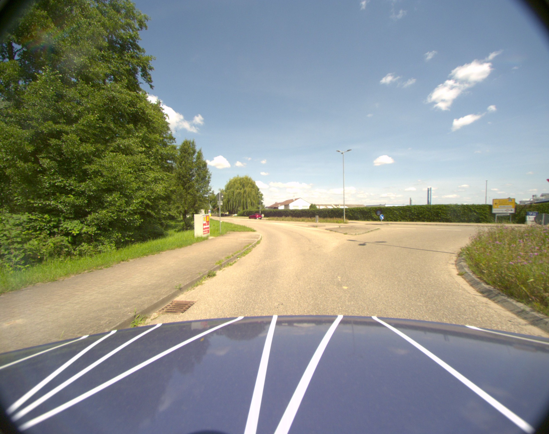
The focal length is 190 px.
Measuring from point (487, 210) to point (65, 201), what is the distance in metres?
38.2

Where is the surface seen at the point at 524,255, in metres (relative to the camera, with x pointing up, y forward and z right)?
(-0.76, 4.02, 5.18)

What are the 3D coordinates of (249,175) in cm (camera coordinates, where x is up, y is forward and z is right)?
(1741, 7790, -1055)

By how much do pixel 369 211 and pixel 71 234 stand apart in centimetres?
3518

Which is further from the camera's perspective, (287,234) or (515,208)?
(515,208)

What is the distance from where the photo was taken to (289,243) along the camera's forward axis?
11.3 metres

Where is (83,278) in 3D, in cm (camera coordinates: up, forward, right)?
(-146, 478, -476)

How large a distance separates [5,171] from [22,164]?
1149mm

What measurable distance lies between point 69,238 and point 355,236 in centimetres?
1493

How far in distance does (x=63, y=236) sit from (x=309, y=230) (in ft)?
52.4

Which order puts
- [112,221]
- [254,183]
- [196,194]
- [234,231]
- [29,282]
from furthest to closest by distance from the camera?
[254,183], [196,194], [234,231], [112,221], [29,282]

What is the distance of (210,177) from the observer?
2117cm

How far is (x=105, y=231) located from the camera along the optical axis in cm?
791

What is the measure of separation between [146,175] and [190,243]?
696 centimetres

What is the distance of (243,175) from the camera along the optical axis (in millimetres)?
74909

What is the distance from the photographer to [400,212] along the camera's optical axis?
2991cm

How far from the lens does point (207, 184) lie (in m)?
21.3

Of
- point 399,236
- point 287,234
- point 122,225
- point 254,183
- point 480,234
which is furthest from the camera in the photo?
point 254,183

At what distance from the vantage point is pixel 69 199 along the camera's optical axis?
7.90 metres

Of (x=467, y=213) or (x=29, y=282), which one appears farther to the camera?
(x=467, y=213)

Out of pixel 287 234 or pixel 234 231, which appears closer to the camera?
pixel 287 234

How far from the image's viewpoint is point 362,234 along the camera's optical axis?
48.9ft

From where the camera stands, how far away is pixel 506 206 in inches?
904
